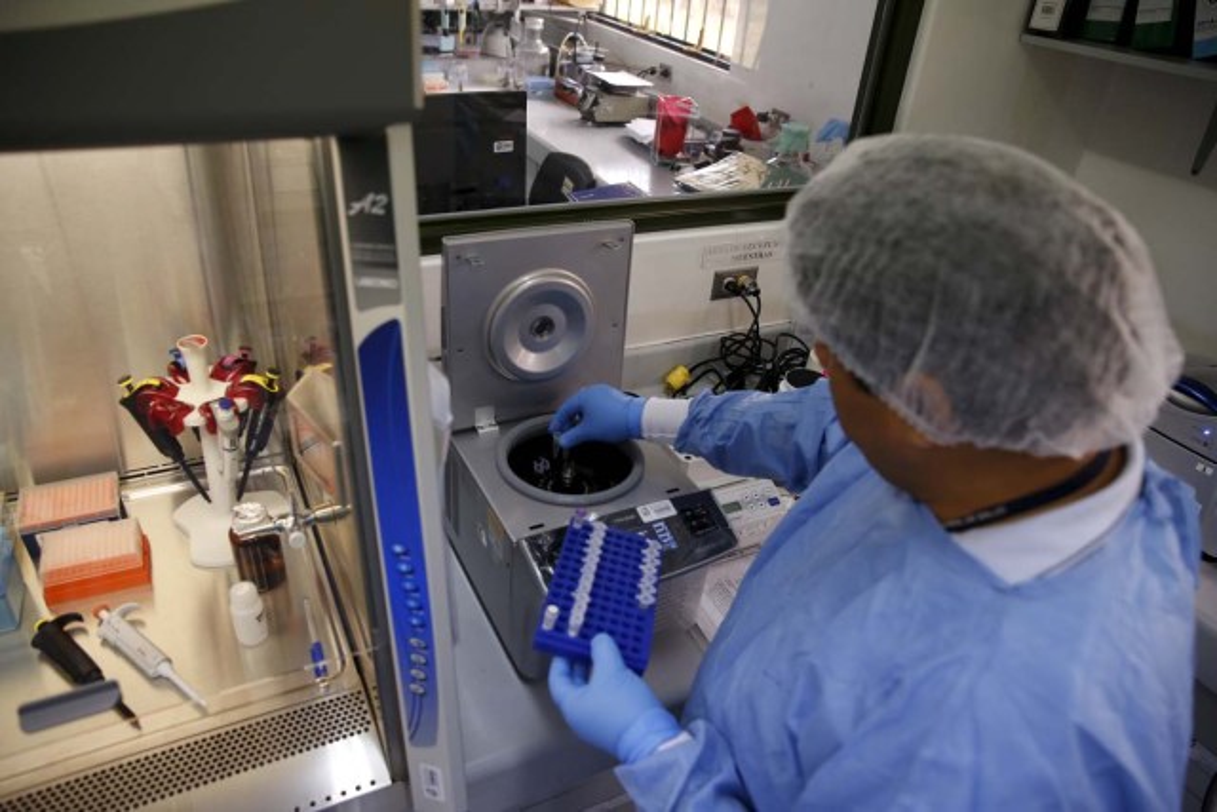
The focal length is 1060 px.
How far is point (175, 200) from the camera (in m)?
1.418
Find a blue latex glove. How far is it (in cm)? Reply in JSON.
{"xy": [611, 704], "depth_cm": 115.9}
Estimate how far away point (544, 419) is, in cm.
153.4
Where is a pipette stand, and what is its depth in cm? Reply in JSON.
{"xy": [215, 468], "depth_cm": 139.7}
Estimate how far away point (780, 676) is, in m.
1.071
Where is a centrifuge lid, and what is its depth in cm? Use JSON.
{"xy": [533, 318], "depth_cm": 147.7}
